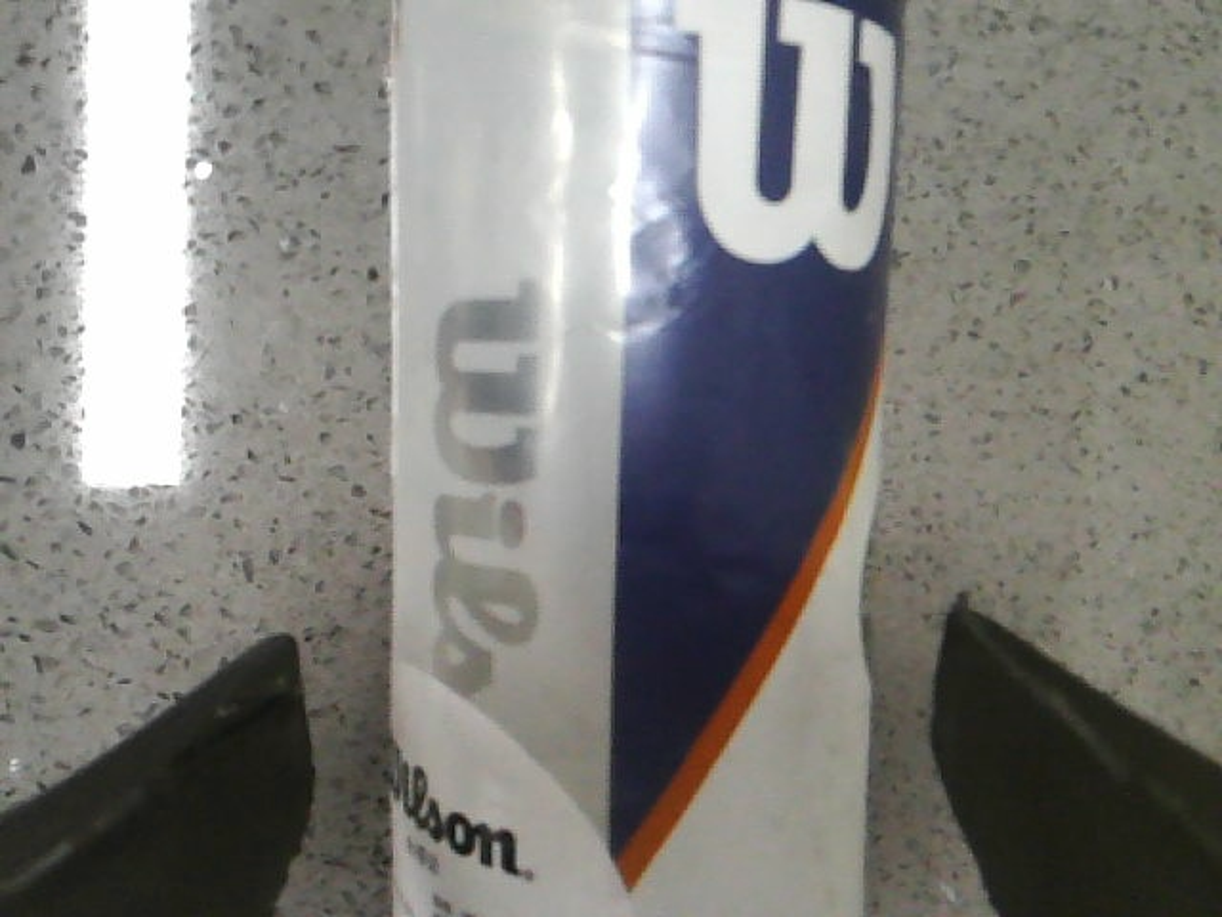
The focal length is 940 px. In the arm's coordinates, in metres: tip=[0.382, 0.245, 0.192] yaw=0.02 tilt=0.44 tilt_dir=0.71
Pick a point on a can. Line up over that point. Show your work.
Can: pixel (631, 478)
Going straight down, the gripper lands at: (629, 694)
Error right in the picture ≈ -0.001 m
Error up in the picture ≈ 0.028 m
Picture right, in the arm's axes = (cos(yaw), sin(yaw)) = (cos(0.02), sin(0.02)) = (1.000, 0.020)
Picture up, in the arm's axes = (-sin(yaw), cos(yaw)) = (-0.020, 1.000)
Move = error right × picture right + error up × picture up = -0.001 × (1.000, 0.020) + 0.028 × (-0.020, 1.000) = (-0.002, 0.028) m
Goal = tip + move = (0.382, 0.245) + (-0.002, 0.028) = (0.380, 0.273) m
Length of the move = √((-0.002)² + 0.028²) = 0.028 m
Already lined up (within 0.02 m)? 0.028 ≥ 0.02, so no
